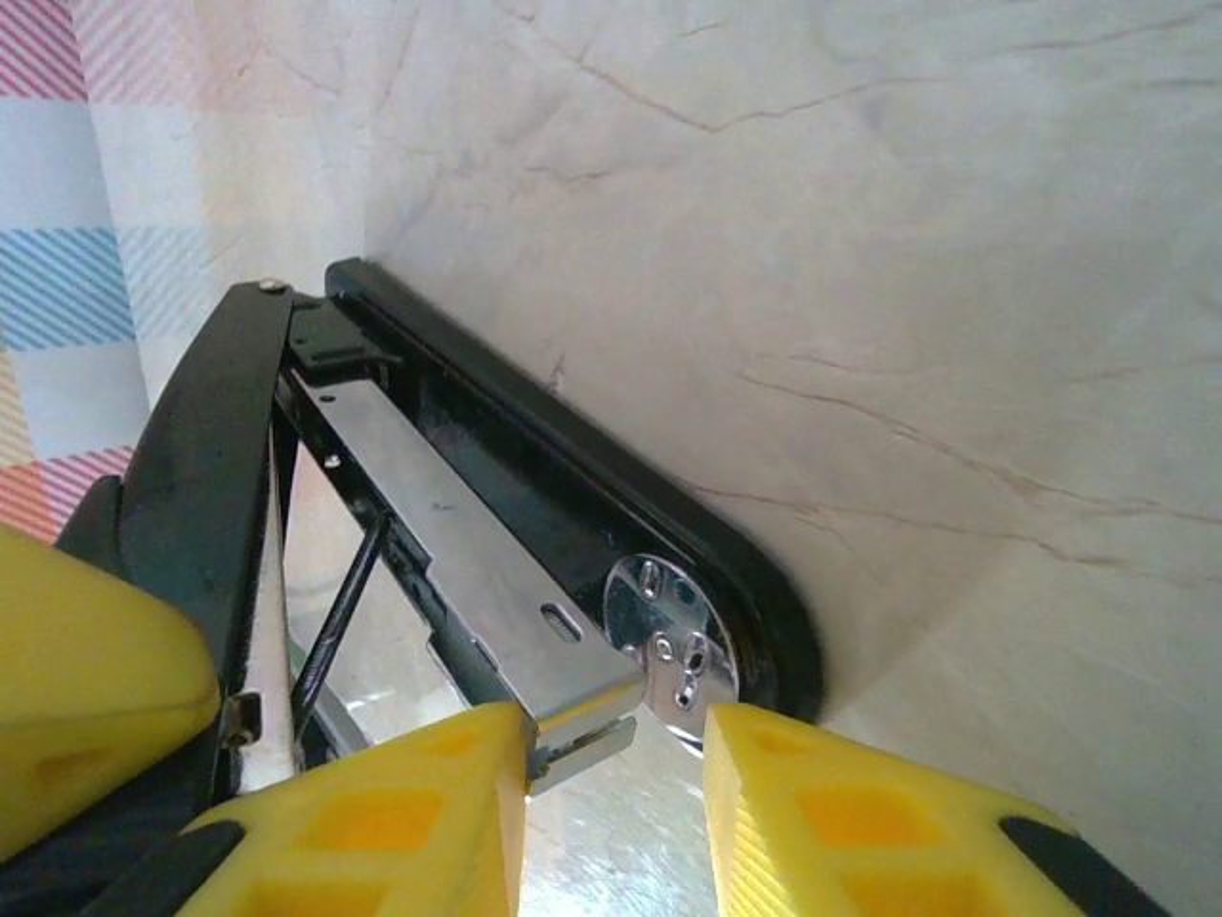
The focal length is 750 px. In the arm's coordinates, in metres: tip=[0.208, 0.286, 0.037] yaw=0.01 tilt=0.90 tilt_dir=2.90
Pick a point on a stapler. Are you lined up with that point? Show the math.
Stapler: at (573, 449)
Spot straight below the gripper: (716, 691)
Error right in the picture ≈ -0.034 m
Error up in the picture ≈ 0.028 m
Picture right, in the arm's axes = (cos(yaw), sin(yaw)) = (cos(0.01), sin(0.01)) = (1.000, 0.010)
Picture up, in the arm's axes = (-sin(yaw), cos(yaw)) = (-0.010, 1.000)
Move = error right × picture right + error up × picture up = -0.034 × (1.000, 0.010) + 0.028 × (-0.010, 1.000) = (-0.034, 0.028) m
Target = tip + move = (0.208, 0.286) + (-0.034, 0.028) = (0.174, 0.314) m
Length of the move = √((-0.034)² + 0.028²) = 0.044 m
Lined up (within 0.02 m)? 0.044 ≥ 0.02, so no
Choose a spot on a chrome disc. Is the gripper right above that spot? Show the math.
Chrome disc: at (669, 650)
Spot straight below the gripper: (716, 691)
Error right in the picture ≈ -0.010 m
Error up in the picture ≈ 0.003 m
Picture right, in the arm's axes = (cos(yaw), sin(yaw)) = (cos(0.01), sin(0.01)) = (1.000, 0.010)
Picture up, in the arm's axes = (-sin(yaw), cos(yaw)) = (-0.010, 1.000)
Move = error right × picture right + error up × picture up = -0.010 × (1.000, 0.010) + 0.003 × (-0.010, 1.000) = (-0.010, 0.003) m
Target = tip + move = (0.208, 0.286) + (-0.010, 0.003) = (0.198, 0.289) m
Length of the move = √((-0.010)² + 0.003²) = 0.010 m
Lined up (within 0.02 m)? 0.010 < 0.02, so yes
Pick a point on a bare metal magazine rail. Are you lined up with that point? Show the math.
Bare metal magazine rail: at (468, 564)
Spot straight below the gripper: (716, 691)
Error right in the picture ≈ -0.034 m
Error up in the picture ≈ 0.013 m
Picture right, in the arm's axes = (cos(yaw), sin(yaw)) = (cos(0.01), sin(0.01)) = (1.000, 0.010)
Picture up, in the arm's axes = (-sin(yaw), cos(yaw)) = (-0.010, 1.000)
Move = error right × picture right + error up × picture up = -0.034 × (1.000, 0.010) + 0.013 × (-0.010, 1.000) = (-0.034, 0.013) m
Target = tip + move = (0.208, 0.286) + (-0.034, 0.013) = (0.174, 0.299) m
Length of the move = √((-0.034)² + 0.013²) = 0.036 m
Lined up (within 0.02 m)? 0.036 ≥ 0.02, so no
